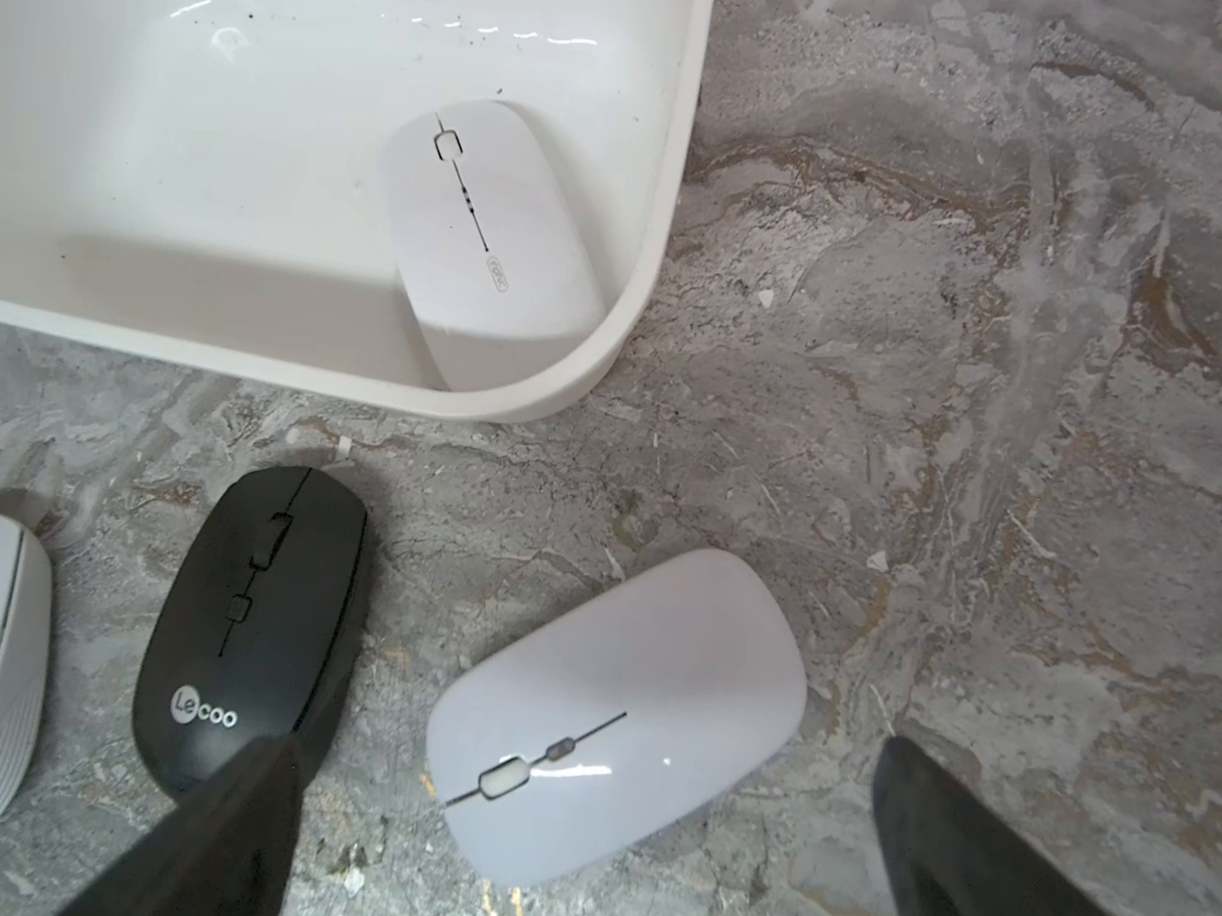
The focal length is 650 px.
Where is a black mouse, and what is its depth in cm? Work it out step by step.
Position in the image: (254, 644)
Edges: (160, 612), (354, 659)
Span in pixels = sqrt((354 - 160)**2 + (659 - 612)**2) = 200 px
True span ~ 5.8 cm
Distance from the camera = focal length * true span / span in pixels = 650 * 5.8 / 200 = 18.9 cm
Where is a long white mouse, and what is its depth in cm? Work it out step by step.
Position in the image: (498, 276)
Edges: (401, 276), (566, 209)
Span in pixels = sqrt((566 - 401)**2 + (276 - 209)**2) = 178 px
True span ~ 5.7 cm
Distance from the camera = focal length * true span / span in pixels = 650 * 5.7 / 178 = 20.8 cm
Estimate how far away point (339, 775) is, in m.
0.205
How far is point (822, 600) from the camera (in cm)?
20.0
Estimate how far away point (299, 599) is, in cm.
19.3
